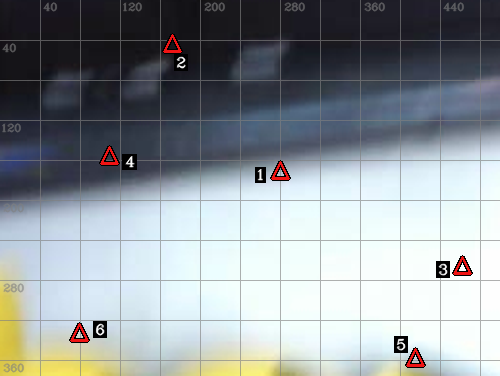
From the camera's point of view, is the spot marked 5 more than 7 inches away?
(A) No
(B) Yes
A
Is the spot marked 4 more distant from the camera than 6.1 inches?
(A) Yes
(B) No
B
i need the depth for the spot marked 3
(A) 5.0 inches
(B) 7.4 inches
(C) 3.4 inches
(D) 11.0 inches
A
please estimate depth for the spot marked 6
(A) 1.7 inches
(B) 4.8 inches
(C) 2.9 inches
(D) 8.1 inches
B
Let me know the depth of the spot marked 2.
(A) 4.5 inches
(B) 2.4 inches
A
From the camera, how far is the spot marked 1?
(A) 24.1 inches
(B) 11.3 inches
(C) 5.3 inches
C
